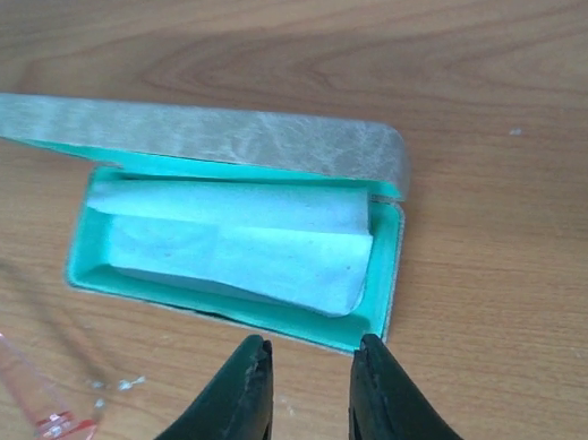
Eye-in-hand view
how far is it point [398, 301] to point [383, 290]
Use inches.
Roughly 0.5 inches.
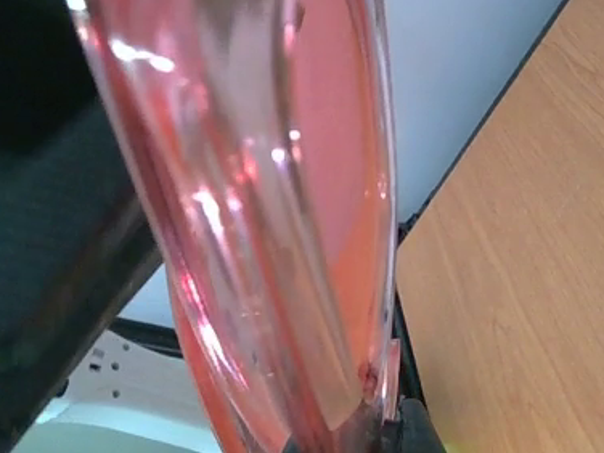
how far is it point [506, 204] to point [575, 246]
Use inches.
Roughly 4.1 inches.
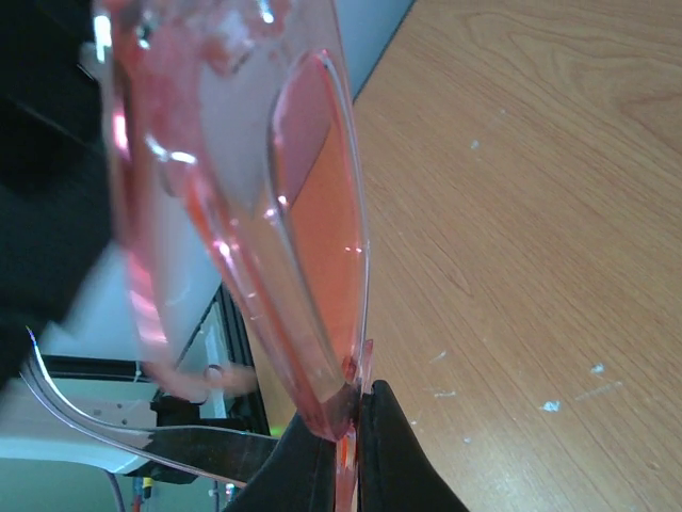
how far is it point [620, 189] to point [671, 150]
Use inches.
Roughly 1.3 inches.
